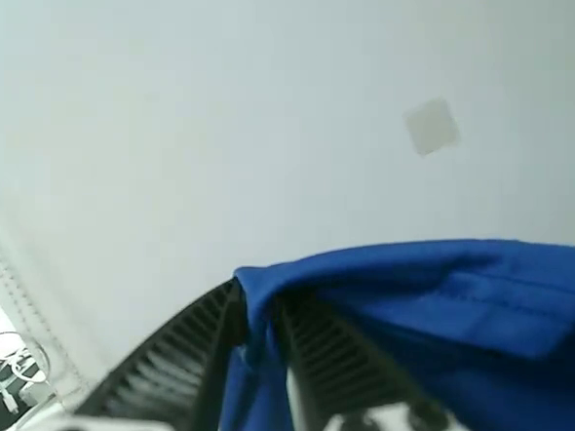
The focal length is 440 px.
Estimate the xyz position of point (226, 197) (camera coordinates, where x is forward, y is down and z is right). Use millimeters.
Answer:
(436, -18, -61)

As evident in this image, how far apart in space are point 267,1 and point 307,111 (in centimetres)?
10.2

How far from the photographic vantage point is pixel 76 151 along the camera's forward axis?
45.0cm

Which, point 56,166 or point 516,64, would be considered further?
point 56,166

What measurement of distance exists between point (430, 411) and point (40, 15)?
1.614ft

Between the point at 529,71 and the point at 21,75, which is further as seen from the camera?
the point at 21,75

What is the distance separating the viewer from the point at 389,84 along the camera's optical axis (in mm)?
389

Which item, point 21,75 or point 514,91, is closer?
point 514,91

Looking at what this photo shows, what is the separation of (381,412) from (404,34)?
0.366 m

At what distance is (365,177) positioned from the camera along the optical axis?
16.09 inches

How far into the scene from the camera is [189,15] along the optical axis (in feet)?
1.326

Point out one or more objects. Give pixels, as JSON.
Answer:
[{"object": "blue shirt", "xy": [431, 299]}]

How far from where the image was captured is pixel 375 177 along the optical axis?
40.7 centimetres

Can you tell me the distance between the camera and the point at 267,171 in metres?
0.424

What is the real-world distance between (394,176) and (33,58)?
1.217ft

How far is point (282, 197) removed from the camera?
426 mm

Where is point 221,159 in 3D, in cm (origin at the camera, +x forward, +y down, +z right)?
(42.8, -5.5, -6.4)

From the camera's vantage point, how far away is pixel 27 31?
1.408 ft
